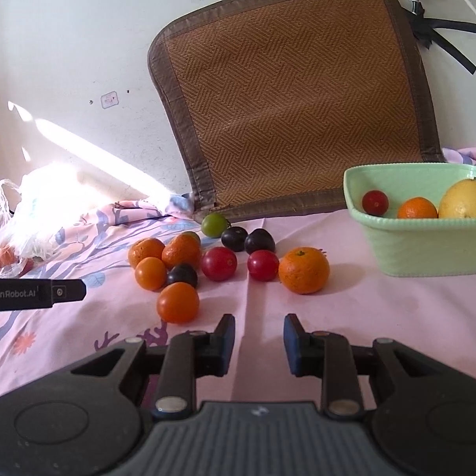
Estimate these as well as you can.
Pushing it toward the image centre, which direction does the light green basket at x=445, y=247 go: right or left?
left

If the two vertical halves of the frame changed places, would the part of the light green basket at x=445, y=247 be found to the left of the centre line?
yes

